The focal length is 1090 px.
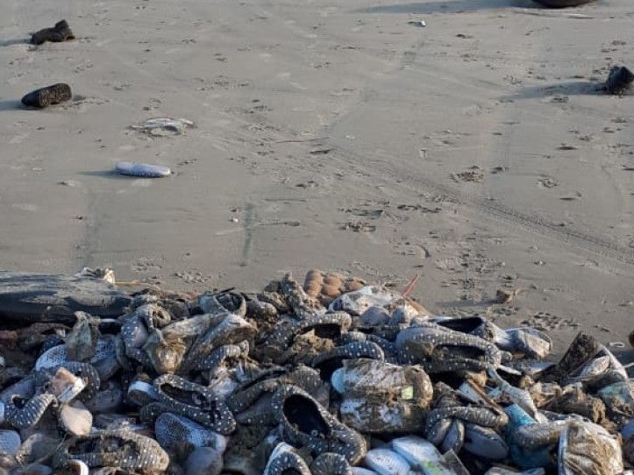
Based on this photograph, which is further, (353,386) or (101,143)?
(101,143)

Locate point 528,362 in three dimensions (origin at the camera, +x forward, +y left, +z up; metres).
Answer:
(3.77, -0.71, -0.42)

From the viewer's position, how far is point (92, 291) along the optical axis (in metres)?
4.06

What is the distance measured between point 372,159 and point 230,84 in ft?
5.17

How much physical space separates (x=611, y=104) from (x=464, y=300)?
7.97 ft

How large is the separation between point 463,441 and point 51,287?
165cm

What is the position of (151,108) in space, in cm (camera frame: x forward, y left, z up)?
(651, 100, 78)

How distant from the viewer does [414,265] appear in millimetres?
4629

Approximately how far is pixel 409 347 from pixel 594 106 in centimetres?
321

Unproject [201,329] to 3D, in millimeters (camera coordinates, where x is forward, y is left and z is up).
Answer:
(3598, 380, -301)

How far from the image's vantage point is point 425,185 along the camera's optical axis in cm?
537

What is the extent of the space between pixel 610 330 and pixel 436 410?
1.13 metres

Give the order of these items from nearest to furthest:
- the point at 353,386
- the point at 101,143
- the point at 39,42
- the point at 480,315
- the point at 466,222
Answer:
the point at 353,386 → the point at 480,315 → the point at 466,222 → the point at 101,143 → the point at 39,42

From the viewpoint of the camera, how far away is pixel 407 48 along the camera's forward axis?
749 cm

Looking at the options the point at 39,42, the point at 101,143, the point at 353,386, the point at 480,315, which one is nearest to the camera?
the point at 353,386

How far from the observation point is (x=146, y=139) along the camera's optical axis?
6.00 metres

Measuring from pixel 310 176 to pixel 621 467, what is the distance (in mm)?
2705

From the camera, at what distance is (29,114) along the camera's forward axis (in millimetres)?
6406

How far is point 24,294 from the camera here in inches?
155

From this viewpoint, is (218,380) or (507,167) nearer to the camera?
(218,380)

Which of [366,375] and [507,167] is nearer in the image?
[366,375]

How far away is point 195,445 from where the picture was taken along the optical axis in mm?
3191

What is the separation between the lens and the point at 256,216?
5.09 meters
